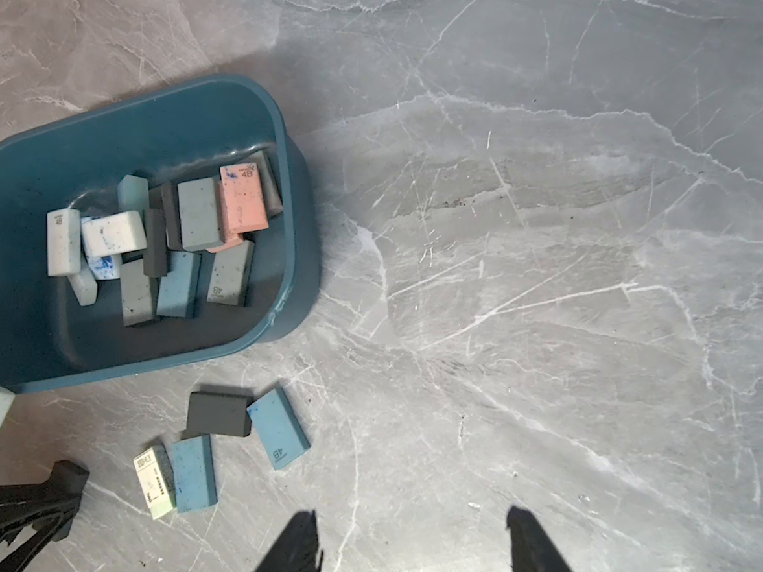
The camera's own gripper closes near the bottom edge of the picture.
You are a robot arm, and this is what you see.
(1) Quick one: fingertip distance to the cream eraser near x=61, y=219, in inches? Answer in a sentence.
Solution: I estimate 13.8 inches.
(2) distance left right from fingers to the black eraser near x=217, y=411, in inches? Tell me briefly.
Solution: 5.4 inches left, more or less.
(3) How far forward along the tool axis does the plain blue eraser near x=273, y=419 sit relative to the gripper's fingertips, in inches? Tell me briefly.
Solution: 6.3 inches.
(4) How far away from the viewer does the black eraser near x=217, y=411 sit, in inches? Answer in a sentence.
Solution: I'd estimate 11.8 inches.
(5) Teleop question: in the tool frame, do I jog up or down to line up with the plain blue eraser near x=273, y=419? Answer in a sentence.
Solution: The gripper should go down.
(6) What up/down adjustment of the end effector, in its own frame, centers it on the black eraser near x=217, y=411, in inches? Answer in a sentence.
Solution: Move 4.6 inches down.
